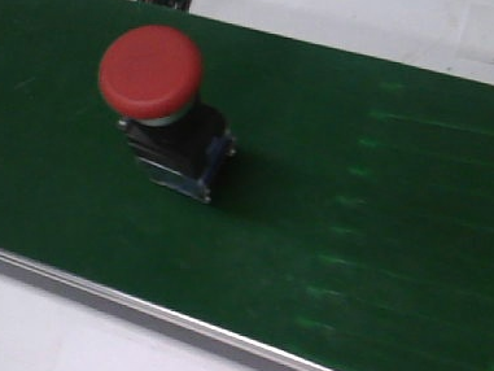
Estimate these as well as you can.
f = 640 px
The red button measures 0.035 metres across.
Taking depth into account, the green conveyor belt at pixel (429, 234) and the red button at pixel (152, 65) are 0.134 metres apart.
